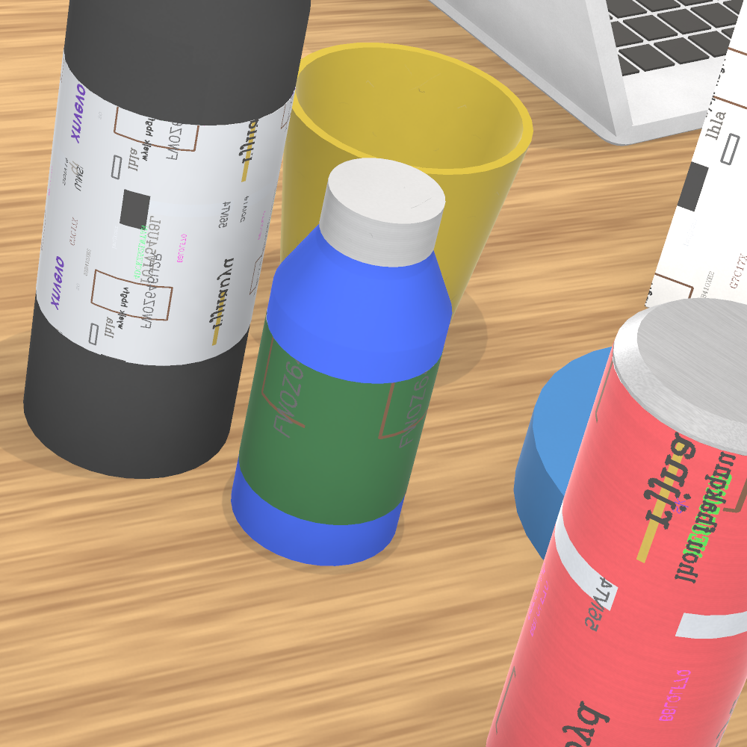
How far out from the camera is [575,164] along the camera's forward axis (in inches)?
30.55

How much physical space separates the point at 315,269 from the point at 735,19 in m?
0.392

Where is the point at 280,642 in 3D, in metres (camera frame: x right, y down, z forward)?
(-0.024, 0.070, 0.548)

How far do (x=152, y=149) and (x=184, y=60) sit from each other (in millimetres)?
26

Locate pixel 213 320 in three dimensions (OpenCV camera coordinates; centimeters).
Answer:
(-4.3, -1.4, 56.4)

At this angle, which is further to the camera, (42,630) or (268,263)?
(268,263)

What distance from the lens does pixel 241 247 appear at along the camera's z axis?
21.86 inches

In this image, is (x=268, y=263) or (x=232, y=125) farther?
(x=268, y=263)

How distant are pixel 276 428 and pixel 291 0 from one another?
11.2 centimetres

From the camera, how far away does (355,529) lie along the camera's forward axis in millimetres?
570

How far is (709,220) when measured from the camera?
26.87 inches

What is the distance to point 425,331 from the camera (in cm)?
53.8

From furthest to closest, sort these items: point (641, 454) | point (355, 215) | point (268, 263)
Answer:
1. point (268, 263)
2. point (355, 215)
3. point (641, 454)

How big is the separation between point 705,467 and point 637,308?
276mm

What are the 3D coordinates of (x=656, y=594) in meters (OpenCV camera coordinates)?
(0.061, 0.048, 0.456)

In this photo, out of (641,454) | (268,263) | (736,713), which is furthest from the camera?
(268,263)

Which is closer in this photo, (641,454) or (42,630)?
(641,454)

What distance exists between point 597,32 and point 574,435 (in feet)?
0.644

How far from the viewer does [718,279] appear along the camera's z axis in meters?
0.692

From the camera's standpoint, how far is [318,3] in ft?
2.755

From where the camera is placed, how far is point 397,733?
531mm

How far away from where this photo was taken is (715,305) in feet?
1.527

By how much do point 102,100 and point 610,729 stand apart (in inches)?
7.72
